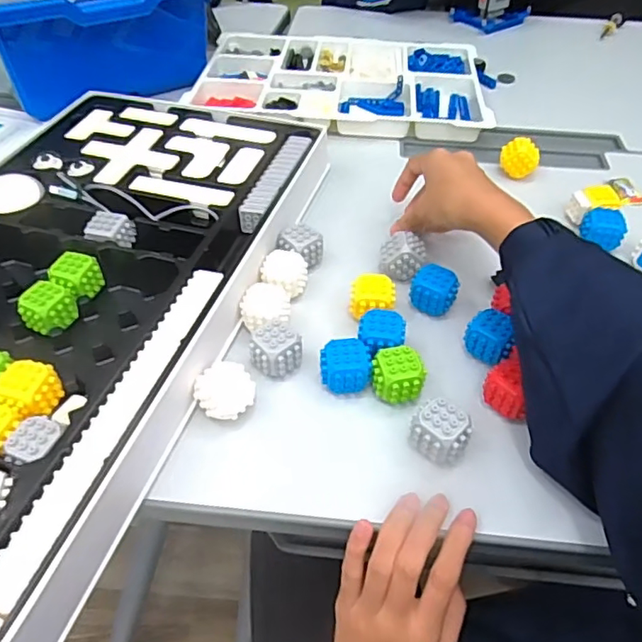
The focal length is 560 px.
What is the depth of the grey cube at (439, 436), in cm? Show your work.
Opposite edges: (412, 416), (467, 445)
Actual size ≈ 4.3 cm
Size in pixels = sqrt((467 - 412)^2 + (445 - 416)^2) = 62 px
Distance = focal length * actual size / size in pixels = 560 * 4.3 / 62 = 38.8 cm
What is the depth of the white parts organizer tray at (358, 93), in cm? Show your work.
Opposite edges: (188, 93), (494, 113)
Actual size ≈ 41.7 cm
Size in pixels = sqrt((494 - 188)^2 + (113 - 93)^2) = 307 px
Distance = focal length * actual size / size in pixels = 560 * 41.7 / 307 = 76.1 cm
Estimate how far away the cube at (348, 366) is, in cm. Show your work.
Opposite edges: (346, 338), (346, 395)
Actual size ≈ 4.4 cm
Size in pixels = 395 - 338 = 57 px
Distance = focal length * actual size / size in pixels = 560 * 4.4 / 57 = 43.2 cm
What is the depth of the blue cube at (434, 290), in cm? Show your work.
Opposite edges: (443, 266), (424, 314)
Actual size ≈ 4.4 cm
Size in pixels = sqrt((443 - 424)^2 + (314 - 266)^2) = 52 px
Distance = focal length * actual size / size in pixels = 560 * 4.4 / 52 = 47.4 cm
